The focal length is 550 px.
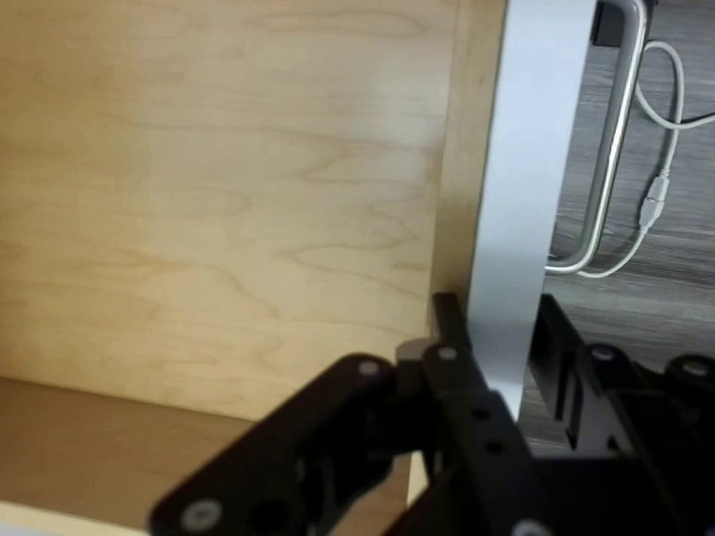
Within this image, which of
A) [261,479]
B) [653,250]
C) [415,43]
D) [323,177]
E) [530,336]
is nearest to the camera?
[261,479]

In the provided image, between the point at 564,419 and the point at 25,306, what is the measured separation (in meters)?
0.29

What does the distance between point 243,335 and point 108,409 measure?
3.50 inches

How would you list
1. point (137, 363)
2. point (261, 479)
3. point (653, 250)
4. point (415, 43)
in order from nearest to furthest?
point (261, 479)
point (415, 43)
point (137, 363)
point (653, 250)

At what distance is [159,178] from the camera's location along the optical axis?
0.853ft

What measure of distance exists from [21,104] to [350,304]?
0.18 metres

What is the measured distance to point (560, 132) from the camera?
0.13m

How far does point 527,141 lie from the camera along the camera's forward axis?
0.14m

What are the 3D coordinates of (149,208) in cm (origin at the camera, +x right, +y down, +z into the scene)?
(-9.8, -2.8, 26.6)

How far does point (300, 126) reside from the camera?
236 millimetres

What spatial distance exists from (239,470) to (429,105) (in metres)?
0.17

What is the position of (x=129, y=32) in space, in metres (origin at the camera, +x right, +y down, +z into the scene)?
(-0.097, -0.101, 0.242)

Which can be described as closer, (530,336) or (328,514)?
(328,514)

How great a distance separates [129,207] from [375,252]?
122 mm

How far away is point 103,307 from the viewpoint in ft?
0.96

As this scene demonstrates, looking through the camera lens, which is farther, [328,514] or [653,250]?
[653,250]

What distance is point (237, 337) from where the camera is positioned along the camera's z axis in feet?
0.91

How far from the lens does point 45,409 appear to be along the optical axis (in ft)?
0.98

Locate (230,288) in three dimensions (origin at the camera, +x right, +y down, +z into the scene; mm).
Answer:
(-61, 10, 269)

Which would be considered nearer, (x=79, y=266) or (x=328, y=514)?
(x=328, y=514)

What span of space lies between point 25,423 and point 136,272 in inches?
3.81

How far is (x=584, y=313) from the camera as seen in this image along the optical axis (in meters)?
1.01

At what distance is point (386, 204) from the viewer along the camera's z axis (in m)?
0.23
